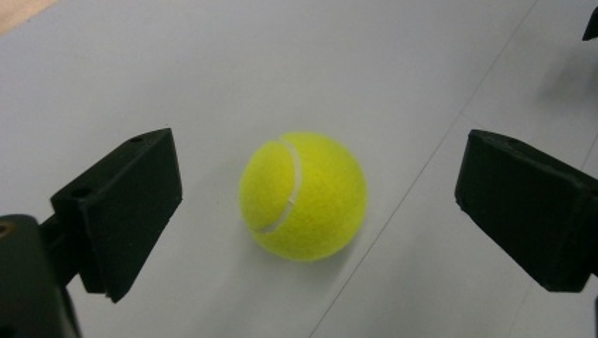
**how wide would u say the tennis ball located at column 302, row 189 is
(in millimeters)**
Somewhere near 60 mm.

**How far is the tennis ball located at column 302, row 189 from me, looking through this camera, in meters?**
0.131 m from the camera.

